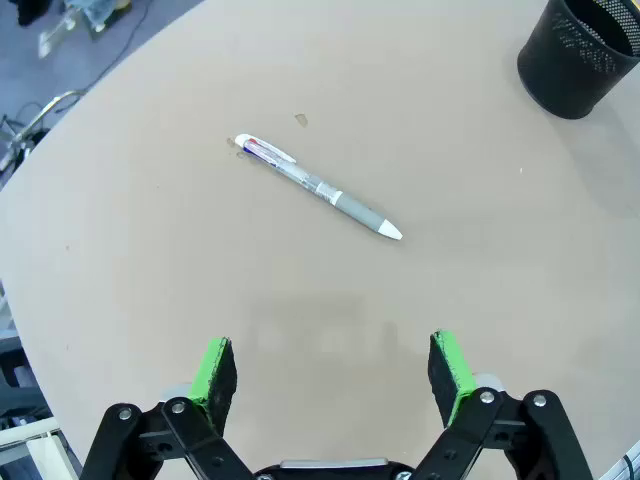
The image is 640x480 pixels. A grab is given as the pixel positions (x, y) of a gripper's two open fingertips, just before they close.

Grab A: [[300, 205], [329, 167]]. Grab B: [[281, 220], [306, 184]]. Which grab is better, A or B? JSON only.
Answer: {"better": "A", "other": "finger_hits_object"}

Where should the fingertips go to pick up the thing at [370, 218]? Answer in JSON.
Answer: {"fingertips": [[301, 204], [327, 168]]}

